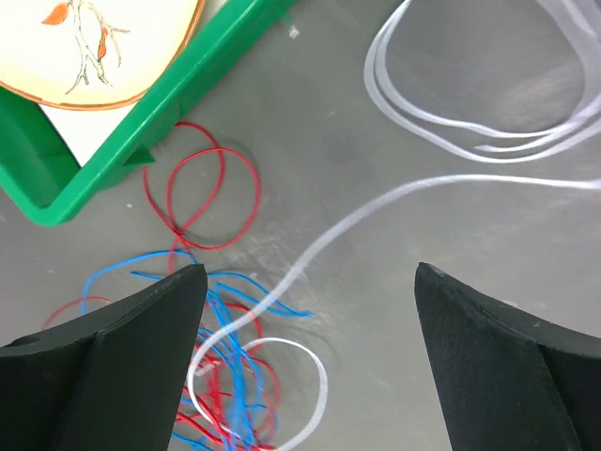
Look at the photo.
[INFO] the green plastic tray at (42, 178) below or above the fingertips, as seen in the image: Above.
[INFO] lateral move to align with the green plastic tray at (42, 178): Left by 164 mm.
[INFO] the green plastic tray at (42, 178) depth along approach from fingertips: 84 mm.
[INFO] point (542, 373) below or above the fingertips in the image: Below.
